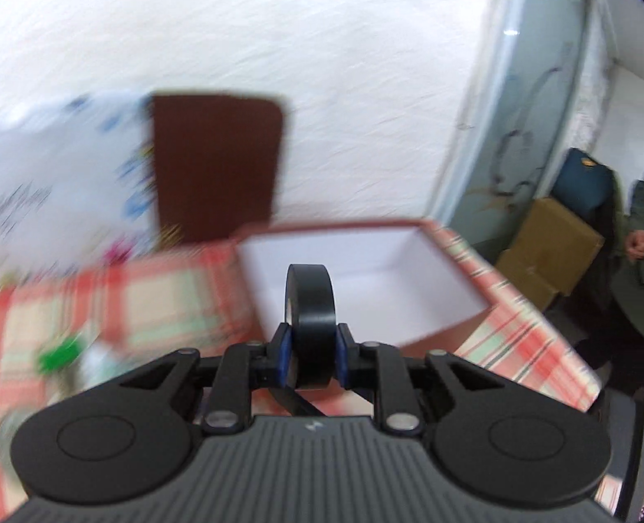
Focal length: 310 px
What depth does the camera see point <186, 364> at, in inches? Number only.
3.3
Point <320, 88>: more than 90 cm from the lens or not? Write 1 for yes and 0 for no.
0
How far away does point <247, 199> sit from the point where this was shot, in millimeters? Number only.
472
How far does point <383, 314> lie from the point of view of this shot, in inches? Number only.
17.2
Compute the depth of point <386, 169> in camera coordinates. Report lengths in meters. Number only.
0.639
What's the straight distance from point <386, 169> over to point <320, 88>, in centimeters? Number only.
25.9
